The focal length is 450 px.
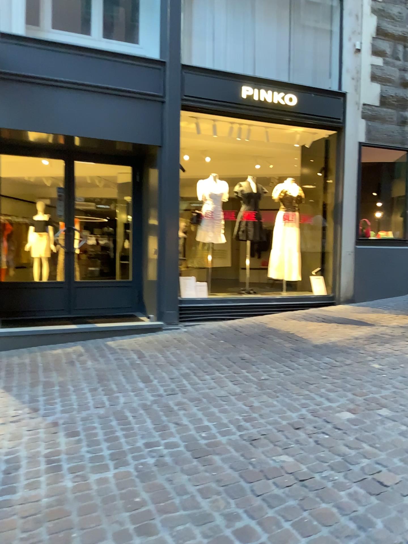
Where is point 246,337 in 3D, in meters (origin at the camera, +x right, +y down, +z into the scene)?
(0.48, 0.79, 4.97)

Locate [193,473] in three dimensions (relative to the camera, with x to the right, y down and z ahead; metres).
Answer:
(-0.05, 0.99, 2.15)

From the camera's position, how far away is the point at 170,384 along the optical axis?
139 inches

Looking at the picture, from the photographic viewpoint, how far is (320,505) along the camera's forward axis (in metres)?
1.85

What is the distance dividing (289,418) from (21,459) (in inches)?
60.1

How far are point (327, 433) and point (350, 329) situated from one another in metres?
2.62

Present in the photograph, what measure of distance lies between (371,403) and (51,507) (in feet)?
6.45

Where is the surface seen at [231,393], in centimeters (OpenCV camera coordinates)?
(21, 92, 326)

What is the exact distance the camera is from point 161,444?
2.48 m

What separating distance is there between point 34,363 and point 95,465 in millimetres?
2221

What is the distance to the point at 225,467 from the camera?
7.20 feet

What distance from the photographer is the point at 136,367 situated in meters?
4.02

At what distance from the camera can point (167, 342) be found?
4949 millimetres

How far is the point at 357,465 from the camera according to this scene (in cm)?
214

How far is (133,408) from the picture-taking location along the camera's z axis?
9.99 ft

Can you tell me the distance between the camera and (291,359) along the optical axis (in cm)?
405
